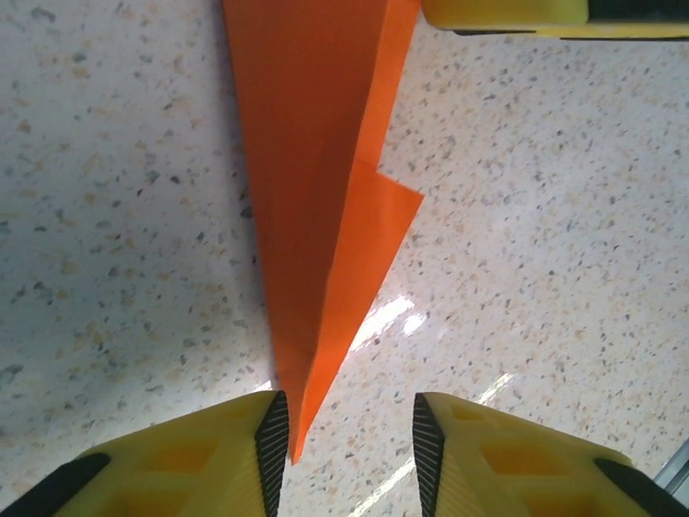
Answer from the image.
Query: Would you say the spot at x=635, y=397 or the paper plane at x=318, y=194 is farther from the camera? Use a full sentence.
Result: Out of the spot at x=635, y=397 and the paper plane at x=318, y=194, the one further from the camera is the spot at x=635, y=397.
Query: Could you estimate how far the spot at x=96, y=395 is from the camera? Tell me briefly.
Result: The depth of the spot at x=96, y=395 is 11.0 cm.
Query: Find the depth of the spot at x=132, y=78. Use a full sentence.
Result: From the viewpoint of this photo, the spot at x=132, y=78 is 10.6 cm away.
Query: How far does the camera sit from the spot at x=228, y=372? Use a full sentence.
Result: The range from the camera to the spot at x=228, y=372 is 12.4 cm.
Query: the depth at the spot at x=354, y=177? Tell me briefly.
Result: The depth of the spot at x=354, y=177 is 12.7 cm.
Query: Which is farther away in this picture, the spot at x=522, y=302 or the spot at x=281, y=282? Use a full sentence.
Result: Ranking the spot at x=522, y=302 and the spot at x=281, y=282 by depth, the farther comes out as the spot at x=522, y=302.
